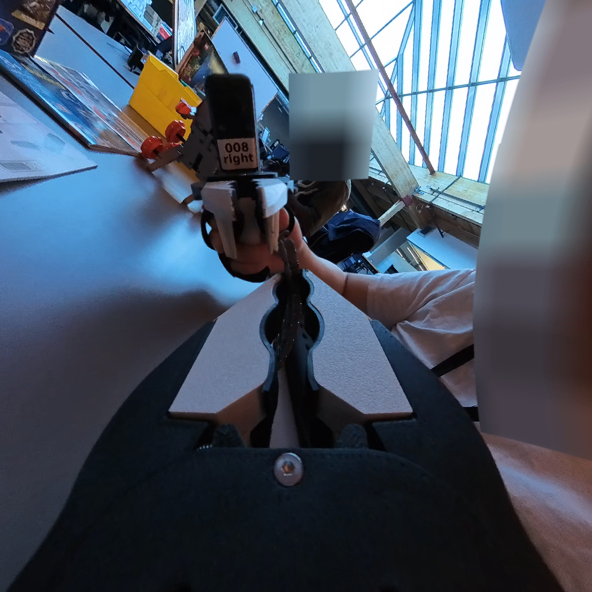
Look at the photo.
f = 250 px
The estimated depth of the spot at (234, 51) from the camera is 303.6cm.
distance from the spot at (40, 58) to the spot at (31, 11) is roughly 8.8cm
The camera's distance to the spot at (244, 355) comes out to 8.1cm.
